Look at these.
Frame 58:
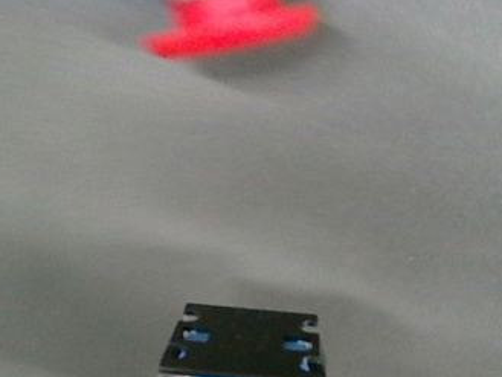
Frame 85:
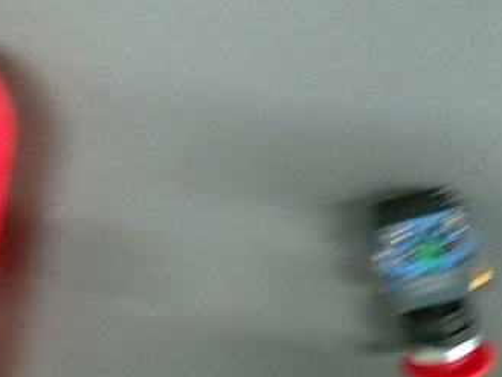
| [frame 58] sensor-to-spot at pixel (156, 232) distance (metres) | 0.178 |
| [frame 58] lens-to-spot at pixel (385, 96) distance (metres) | 0.159 |
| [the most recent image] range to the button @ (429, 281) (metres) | 0.231 |
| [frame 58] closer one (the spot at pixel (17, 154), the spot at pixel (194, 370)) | spot at pixel (194, 370) |
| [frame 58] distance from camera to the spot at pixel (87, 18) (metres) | 0.159 |
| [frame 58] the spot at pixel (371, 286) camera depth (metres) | 0.178 |
